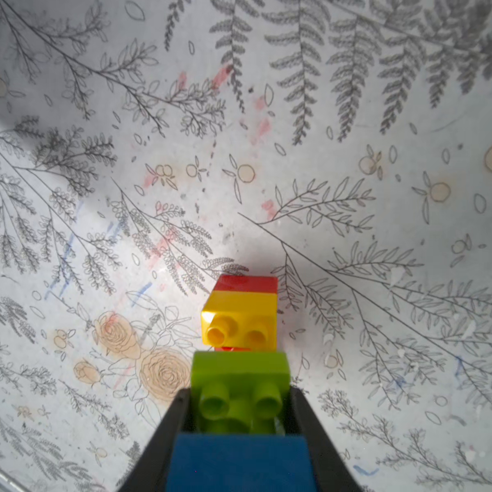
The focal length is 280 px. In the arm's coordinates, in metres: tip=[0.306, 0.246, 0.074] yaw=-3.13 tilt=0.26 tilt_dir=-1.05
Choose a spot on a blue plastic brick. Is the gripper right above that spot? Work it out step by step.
Blue plastic brick: at (238, 462)
Going straight down, the gripper lands at: (240, 403)
Gap right in the image ≈ 0.003 m
Gap up in the image ≈ 0.011 m, ignoring height (the point only appears below the landing spot because of the viewpoint)
Image right, in the arm's axes = (cos(yaw), sin(yaw)) = (cos(-3.13), sin(-3.13)) = (-1.000, -0.012)
Image up, in the arm's axes = (-sin(yaw), cos(yaw)) = (0.012, -1.000)
Move = gap right × image right + gap up × image up = 0.003 × (-1.000, -0.012) + 0.011 × (0.012, -1.000) = (-0.003, -0.011) m
Goal = tip + move = (0.306, 0.246) + (-0.003, -0.011) = (0.303, 0.235) m
Length of the move = √((-0.003)² + (-0.011)²) = 0.011 m
Lined up (within 0.02 m)? 0.011 < 0.02, so yes
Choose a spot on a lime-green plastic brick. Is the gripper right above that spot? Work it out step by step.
Lime-green plastic brick: at (238, 375)
Going straight down, the gripper lands at: (240, 403)
Gap right in the image ≈ 0.000 m
Gap up in the image ≈ 0.014 m
Image right, in the arm's axes = (cos(yaw), sin(yaw)) = (cos(-3.13), sin(-3.13)) = (-1.000, -0.012)
Image up, in the arm's axes = (-sin(yaw), cos(yaw)) = (0.012, -1.000)
Move = gap right × image right + gap up × image up = 0.000 × (-1.000, -0.012) + 0.014 × (0.012, -1.000) = (0.000, -0.014) m
Goal = tip + move = (0.306, 0.246) + (0.000, -0.014) = (0.306, 0.232) m
Length of the move = √(0.000² + (-0.014)²) = 0.014 m
Lined up (within 0.02 m)? 0.014 < 0.02, so yes
